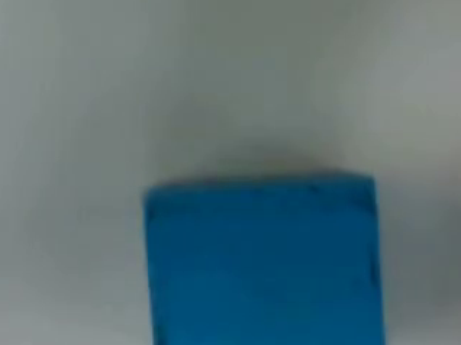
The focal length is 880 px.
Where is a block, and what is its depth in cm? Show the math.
Position in the image: (263, 290)
Edge pixels: (149, 300), (379, 285)
Size in the image = √((379 − 149)² + (300 − 285)²) = 230 px
True size ≈ 5.1 cm
Depth = focal length × true size / size in the image = 880 × 5.1 / 230 = 19.5 cm
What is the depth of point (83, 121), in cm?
24.9
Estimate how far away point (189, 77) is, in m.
0.249
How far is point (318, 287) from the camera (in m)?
0.195
